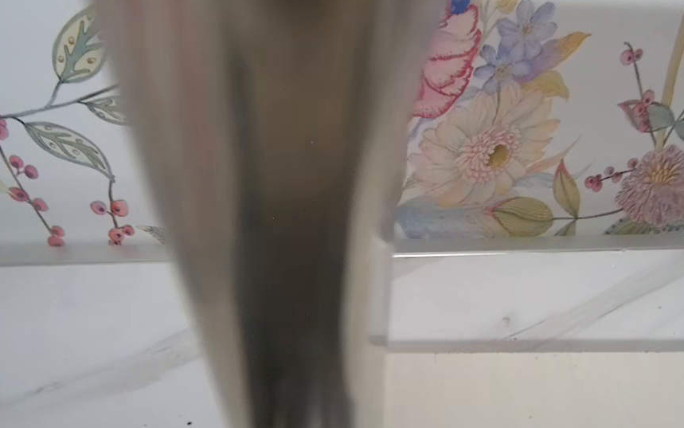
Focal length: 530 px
Question: Which is further off, the spot at (x=490, y=389) or the spot at (x=612, y=131)?
Answer: It's the spot at (x=612, y=131).

Question: What is the depth value of the spot at (x=662, y=304)?
Answer: Somewhere near 17.3 inches.

Question: How do the spot at (x=476, y=400) and the spot at (x=585, y=56) compare, which is closer to the camera?
Answer: Should be the spot at (x=476, y=400).

Question: Would you say the spot at (x=1, y=119) lies more than 26 inches from where the camera is? Answer yes or no.
Answer: No

